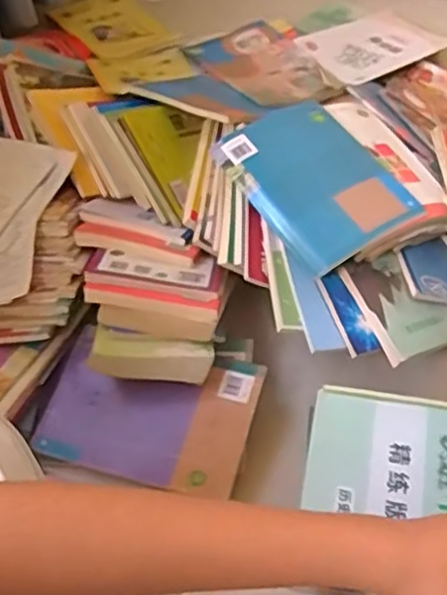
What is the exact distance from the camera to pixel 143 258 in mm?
903

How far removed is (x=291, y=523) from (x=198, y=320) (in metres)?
0.54

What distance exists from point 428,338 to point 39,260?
521 millimetres

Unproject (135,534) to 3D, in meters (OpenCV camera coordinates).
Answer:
(-0.039, 0.107, 0.294)

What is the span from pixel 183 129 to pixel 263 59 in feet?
1.05

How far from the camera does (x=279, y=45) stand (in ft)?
4.14

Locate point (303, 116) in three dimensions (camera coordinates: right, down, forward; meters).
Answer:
(0.117, -0.253, 0.965)

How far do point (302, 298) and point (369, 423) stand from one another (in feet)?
0.64

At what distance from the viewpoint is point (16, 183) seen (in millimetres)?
979

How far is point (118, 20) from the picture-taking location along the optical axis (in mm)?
1452

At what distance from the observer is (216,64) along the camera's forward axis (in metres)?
1.27

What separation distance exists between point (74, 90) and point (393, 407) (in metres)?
0.69

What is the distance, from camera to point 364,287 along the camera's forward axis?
2.781 ft

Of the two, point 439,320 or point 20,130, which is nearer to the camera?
point 439,320

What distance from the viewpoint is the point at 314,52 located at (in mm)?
1269

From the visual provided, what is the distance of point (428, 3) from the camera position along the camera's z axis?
1.41m

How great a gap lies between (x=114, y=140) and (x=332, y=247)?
367 millimetres

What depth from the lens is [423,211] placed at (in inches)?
33.78

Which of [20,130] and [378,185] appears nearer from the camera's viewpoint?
[378,185]

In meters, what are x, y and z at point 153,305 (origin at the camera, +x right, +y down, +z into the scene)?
(-0.086, 0.013, 0.855)
